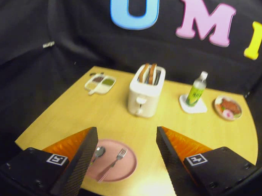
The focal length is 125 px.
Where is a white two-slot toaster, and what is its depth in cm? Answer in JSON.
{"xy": [146, 94], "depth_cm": 44.8}
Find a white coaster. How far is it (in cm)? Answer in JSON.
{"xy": [195, 109], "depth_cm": 55.6}
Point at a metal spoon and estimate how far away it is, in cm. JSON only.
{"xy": [98, 153], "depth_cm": 35.2}
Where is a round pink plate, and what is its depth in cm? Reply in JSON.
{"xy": [122, 168], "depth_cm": 30.8}
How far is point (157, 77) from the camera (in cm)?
54.9
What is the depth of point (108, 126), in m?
0.481
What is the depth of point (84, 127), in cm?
46.2
